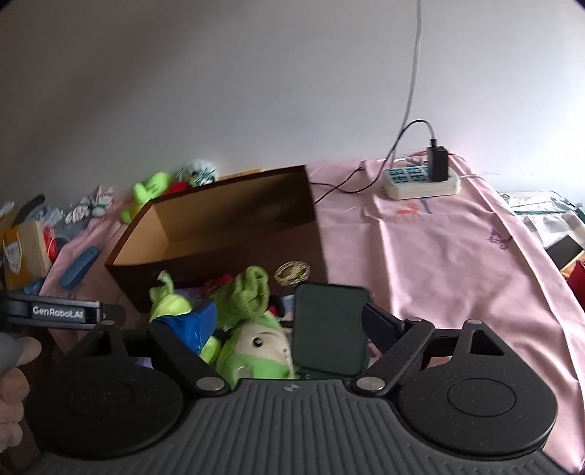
**Question:** Which of pixel (472, 399) and pixel (233, 170) is at the front, depth-wise?
[A] pixel (233, 170)
[B] pixel (472, 399)
**Answer:** [B] pixel (472, 399)

**Question:** How much distance separates the camera from pixel (316, 130)?
[A] 0.677 metres
[B] 1.401 metres
**Answer:** [A] 0.677 metres

**Question:** What distance is pixel (431, 62) from the camera at?
[A] 0.260 metres
[B] 0.527 metres
**Answer:** [B] 0.527 metres

**Question:** What depth does the camera see pixel (396, 95) at?
[A] 0.598 metres
[B] 1.306 metres
**Answer:** [A] 0.598 metres

**Question:** how far is it pixel (233, 170) to pixel (344, 324)
[A] 3.267 metres
[B] 1.105 metres
[C] 0.643 metres
[D] 1.900 metres
**Answer:** [C] 0.643 metres

